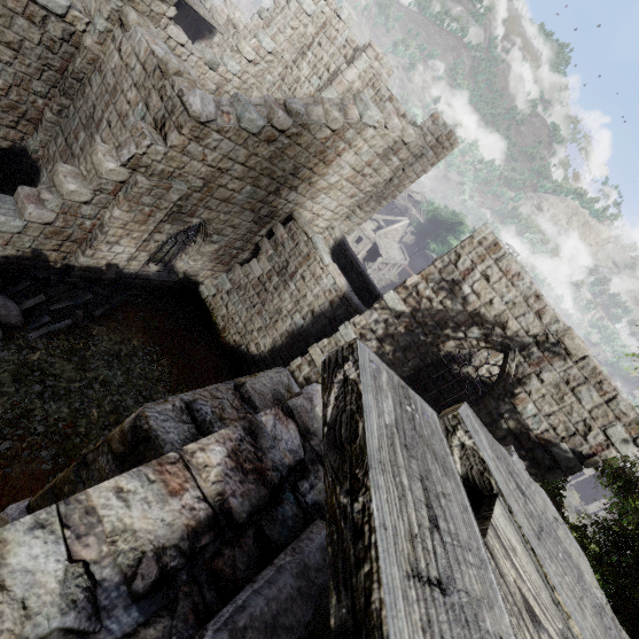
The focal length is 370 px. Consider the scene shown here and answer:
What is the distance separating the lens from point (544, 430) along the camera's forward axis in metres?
9.02

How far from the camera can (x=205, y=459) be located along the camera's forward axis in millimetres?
1440

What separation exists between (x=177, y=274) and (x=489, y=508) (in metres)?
14.4

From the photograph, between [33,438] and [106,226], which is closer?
[33,438]

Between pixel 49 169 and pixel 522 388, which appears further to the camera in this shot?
pixel 49 169

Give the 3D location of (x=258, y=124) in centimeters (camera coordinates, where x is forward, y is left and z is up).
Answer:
(964, 162, 520)

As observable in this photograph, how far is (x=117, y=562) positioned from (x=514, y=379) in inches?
390

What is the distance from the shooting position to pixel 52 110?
36.6 ft

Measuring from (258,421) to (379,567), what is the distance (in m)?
1.10

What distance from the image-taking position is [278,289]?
14.2 m

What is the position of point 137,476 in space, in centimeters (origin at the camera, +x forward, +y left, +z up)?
(121, 60, -52)

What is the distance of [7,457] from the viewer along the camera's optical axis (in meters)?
7.77

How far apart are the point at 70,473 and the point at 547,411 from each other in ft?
32.3

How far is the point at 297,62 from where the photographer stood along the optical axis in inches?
718

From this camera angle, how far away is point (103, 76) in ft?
34.0

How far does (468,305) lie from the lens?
9735 mm

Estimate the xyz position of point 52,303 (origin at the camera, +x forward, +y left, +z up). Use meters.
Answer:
(10.37, 7.68, 0.48)

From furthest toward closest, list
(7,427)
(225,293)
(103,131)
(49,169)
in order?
(225,293) > (49,169) > (103,131) > (7,427)

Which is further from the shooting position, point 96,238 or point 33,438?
point 96,238

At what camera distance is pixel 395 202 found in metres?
63.3

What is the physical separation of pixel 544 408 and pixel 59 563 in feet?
33.5

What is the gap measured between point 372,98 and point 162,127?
10.9 meters

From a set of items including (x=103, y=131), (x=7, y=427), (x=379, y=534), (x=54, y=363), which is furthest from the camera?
(x=103, y=131)
